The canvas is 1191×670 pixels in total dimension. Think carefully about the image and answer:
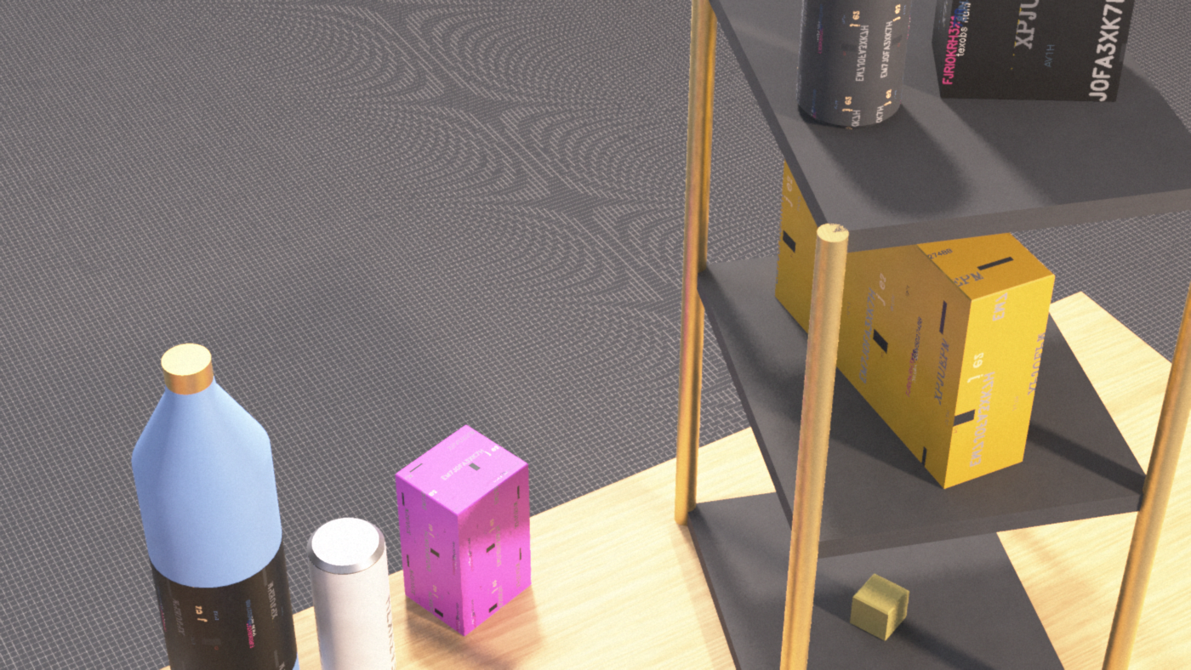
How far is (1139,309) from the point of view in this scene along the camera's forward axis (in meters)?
3.239

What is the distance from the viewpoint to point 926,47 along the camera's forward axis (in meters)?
1.254

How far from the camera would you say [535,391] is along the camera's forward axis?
3087 millimetres

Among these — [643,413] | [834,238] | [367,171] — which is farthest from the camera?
[367,171]

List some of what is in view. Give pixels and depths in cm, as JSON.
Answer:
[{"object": "can", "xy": [351, 596], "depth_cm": 141.3}, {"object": "cube", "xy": [879, 606], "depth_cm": 149.3}]

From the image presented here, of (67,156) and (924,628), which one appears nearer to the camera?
(924,628)

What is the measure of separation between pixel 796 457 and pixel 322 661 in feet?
1.268

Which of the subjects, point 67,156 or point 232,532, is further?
point 67,156

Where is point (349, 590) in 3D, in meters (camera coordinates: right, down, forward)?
(-0.166, 0.172, 1.409)

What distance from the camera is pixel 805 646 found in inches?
51.38

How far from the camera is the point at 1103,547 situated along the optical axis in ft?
5.253

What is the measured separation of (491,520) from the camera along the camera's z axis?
1.487 meters

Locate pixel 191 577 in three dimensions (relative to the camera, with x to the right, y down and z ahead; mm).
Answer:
(-260, 157, 1350)

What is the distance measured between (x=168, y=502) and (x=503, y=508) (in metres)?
0.272

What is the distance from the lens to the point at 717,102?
3.690m

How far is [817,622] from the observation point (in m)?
1.521

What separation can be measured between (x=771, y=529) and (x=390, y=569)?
1.288 meters

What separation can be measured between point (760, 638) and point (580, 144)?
84.84 inches
